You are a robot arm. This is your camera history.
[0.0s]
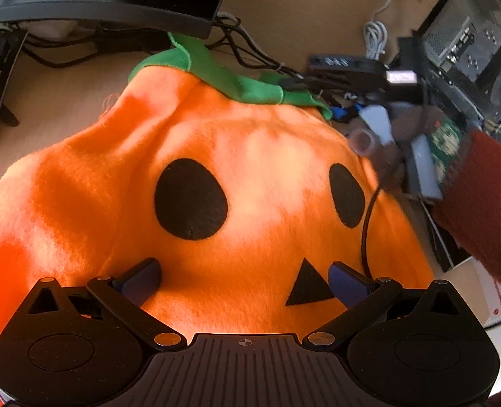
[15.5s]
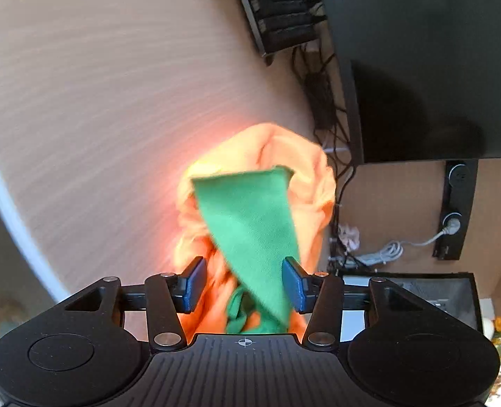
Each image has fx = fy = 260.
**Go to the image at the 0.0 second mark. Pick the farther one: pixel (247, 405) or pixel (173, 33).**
Pixel (173, 33)

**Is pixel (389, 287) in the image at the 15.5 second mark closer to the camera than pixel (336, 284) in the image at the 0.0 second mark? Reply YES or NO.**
YES

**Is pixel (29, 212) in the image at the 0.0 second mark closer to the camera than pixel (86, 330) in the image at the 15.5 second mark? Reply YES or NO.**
NO

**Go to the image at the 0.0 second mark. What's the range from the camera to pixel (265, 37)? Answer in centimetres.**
37.9 centimetres

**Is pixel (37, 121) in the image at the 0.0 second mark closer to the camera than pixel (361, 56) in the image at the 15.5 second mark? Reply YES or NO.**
YES

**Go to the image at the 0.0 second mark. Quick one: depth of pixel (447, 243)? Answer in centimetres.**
28.1 centimetres

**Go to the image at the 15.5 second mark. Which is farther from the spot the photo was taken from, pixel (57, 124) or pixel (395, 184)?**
Pixel (395, 184)

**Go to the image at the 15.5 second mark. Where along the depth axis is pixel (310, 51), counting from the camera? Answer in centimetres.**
39.9 centimetres

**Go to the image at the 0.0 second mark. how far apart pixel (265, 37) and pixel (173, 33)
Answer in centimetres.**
25.8 centimetres

